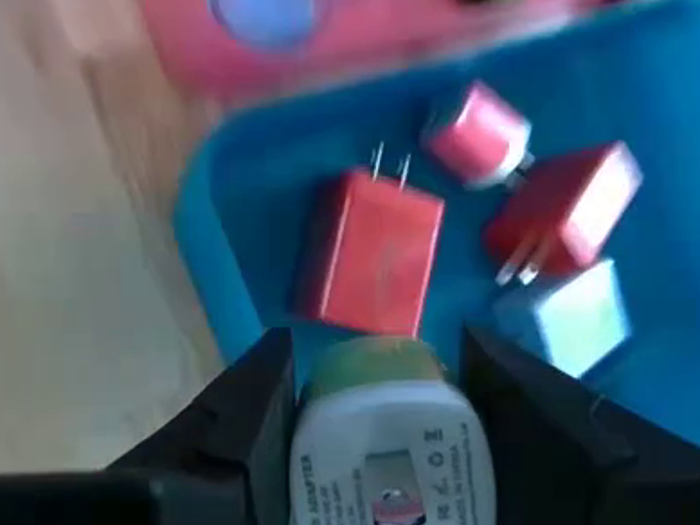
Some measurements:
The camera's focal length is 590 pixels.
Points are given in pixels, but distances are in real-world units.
The direct distance between the spot at (582, 252) and the spot at (468, 471) works out to 7in.
Of the pair the spot at (468, 471) and the spot at (501, 173), the one farther out is the spot at (501, 173).
Relative to the spot at (42, 189), the spot at (582, 252) is further back by 2in.
Along the camera's viewing axis, the spot at (53, 63) is 8in out.
The range from the camera to the spot at (492, 400) is 3in.
The photo places the spot at (306, 259) at a depth of 9in.
The 3D distance between the spot at (306, 259) and the spot at (501, 173) comes to 4in.
The Euclidean distance from the spot at (492, 400) to the spot at (42, 189) measures 7in.
